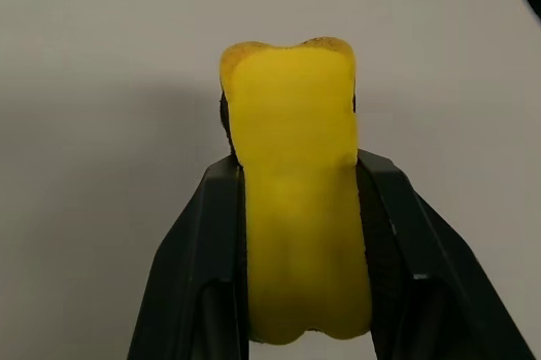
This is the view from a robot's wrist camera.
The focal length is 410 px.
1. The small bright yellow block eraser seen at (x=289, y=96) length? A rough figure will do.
approx. 2 in
